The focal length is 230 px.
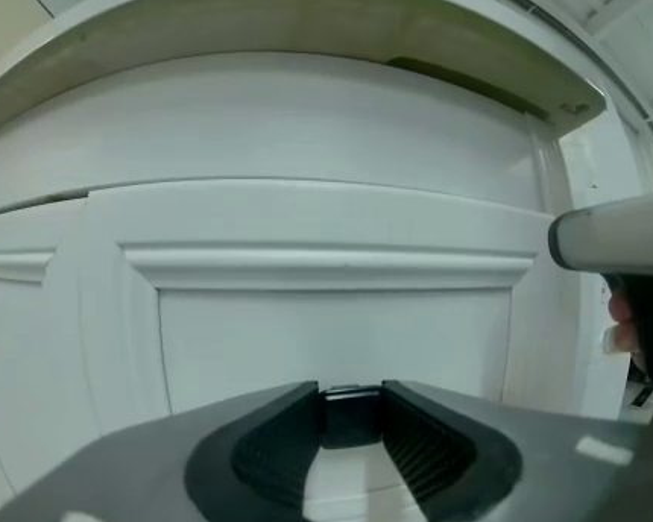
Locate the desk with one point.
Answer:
(315, 6)

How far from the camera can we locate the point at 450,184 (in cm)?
13.3

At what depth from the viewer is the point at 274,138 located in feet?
0.386

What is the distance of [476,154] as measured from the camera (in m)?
0.131

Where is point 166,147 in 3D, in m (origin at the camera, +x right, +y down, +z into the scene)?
(-0.093, -0.065, 0.111)

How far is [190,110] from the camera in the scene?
11.4 centimetres

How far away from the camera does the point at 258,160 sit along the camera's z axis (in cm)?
11.7

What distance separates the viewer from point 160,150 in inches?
4.37

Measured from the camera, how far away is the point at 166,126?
112 millimetres

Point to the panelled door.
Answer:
[331, 334]

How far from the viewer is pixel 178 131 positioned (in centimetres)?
11.3

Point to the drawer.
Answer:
(315, 129)
